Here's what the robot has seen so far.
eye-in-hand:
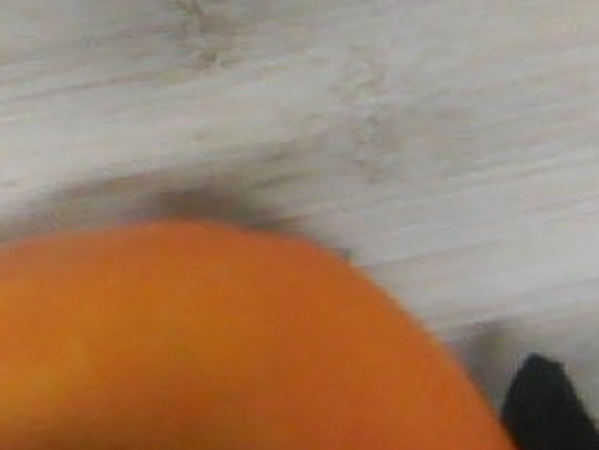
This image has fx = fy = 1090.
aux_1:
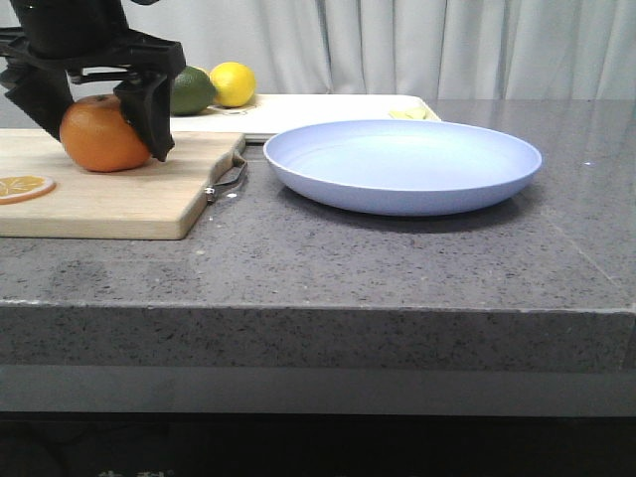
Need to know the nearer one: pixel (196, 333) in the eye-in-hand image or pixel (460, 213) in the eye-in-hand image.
pixel (196, 333) in the eye-in-hand image
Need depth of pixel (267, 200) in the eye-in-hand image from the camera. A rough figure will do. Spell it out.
one hundred forty-two millimetres
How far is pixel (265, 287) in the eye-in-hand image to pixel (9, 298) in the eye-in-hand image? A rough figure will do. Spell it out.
twenty-three millimetres
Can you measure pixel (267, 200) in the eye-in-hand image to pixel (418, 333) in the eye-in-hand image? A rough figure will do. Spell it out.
forty-three millimetres
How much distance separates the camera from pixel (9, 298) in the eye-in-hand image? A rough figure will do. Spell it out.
ninety-four millimetres
